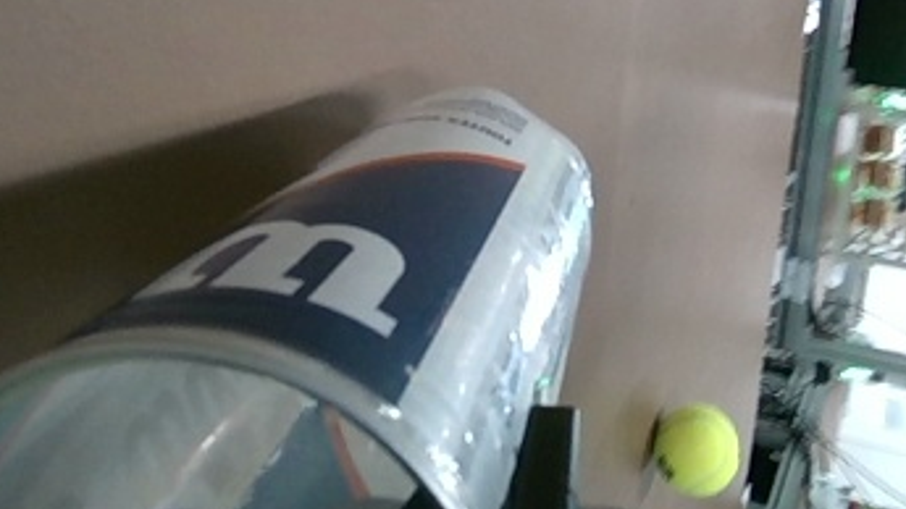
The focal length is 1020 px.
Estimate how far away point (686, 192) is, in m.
0.748
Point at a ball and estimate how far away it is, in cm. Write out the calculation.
Pixel: (694, 449)
Edges: (695, 405), (695, 497)
Apparent size = 497 − 405 = 92 px
Actual size ≈ 6.7 cm
Distance = focal length × actual size / apparent size = 1020 × 6.7 / 92 = 74.3 cm
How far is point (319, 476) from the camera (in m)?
0.189
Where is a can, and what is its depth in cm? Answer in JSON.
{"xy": [350, 355], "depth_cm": 13.3}
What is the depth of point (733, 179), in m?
0.927
